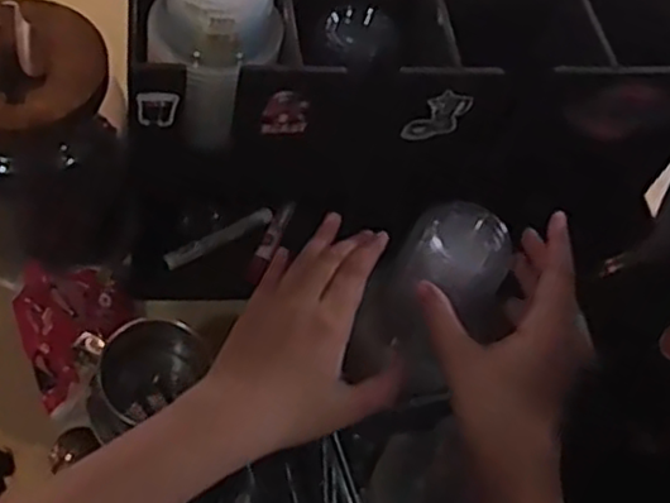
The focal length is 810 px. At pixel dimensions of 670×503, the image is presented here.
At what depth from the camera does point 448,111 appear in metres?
0.576

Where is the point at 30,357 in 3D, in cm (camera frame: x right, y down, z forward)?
(-24.1, 8.4, 61.3)

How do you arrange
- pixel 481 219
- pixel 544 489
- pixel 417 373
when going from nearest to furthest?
pixel 544 489, pixel 481 219, pixel 417 373

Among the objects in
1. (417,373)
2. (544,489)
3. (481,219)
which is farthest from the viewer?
(417,373)

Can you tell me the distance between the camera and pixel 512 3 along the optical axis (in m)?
0.618

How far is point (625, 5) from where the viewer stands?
616 millimetres

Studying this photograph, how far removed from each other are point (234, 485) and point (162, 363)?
0.116 meters

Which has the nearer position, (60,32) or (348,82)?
(60,32)

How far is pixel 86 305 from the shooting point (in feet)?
1.920

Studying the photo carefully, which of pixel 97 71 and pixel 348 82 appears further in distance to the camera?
pixel 348 82

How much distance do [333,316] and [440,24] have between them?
22.5 centimetres

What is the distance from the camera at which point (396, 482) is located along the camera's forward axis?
0.588m

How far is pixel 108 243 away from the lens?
0.652 m

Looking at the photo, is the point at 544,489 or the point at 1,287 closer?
the point at 544,489

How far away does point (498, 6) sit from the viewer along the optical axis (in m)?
0.620

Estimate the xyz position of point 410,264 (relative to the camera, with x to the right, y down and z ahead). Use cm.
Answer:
(4.6, 0.8, 54.3)

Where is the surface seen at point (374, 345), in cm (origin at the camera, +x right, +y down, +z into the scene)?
(2.6, 6.7, 59.3)

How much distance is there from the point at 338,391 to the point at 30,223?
28.1 centimetres

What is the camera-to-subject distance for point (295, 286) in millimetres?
502

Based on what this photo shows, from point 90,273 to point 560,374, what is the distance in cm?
34.7

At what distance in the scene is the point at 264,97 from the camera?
1.763 feet

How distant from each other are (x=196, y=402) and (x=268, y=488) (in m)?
0.166

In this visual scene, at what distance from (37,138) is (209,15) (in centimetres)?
14.5
